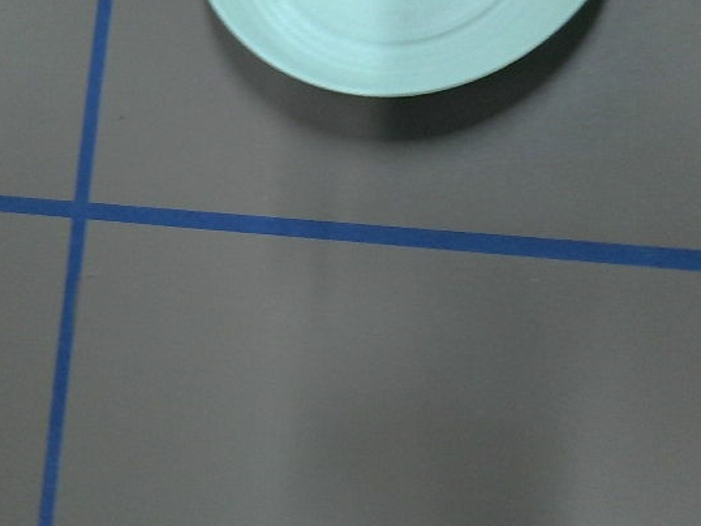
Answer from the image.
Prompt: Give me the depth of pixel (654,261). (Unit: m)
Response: 0.304m or so.

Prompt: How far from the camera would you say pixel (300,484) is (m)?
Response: Looks like 0.326m.

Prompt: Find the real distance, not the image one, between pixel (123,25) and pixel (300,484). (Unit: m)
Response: I'd say 0.292m.

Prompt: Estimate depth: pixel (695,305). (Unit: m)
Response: It's about 0.300m away.

